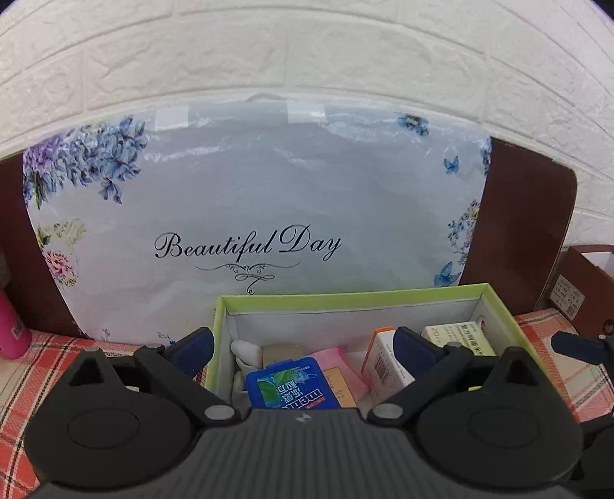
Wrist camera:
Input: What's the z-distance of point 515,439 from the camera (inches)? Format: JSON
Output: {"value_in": 1.6}
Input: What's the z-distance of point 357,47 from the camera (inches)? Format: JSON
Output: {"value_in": 7.5}
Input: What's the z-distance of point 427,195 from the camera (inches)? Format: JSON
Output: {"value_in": 9.6}
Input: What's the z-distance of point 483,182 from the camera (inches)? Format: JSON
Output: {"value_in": 9.6}
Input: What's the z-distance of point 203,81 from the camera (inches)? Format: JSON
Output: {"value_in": 7.6}
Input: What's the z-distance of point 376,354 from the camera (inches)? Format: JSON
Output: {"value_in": 9.5}
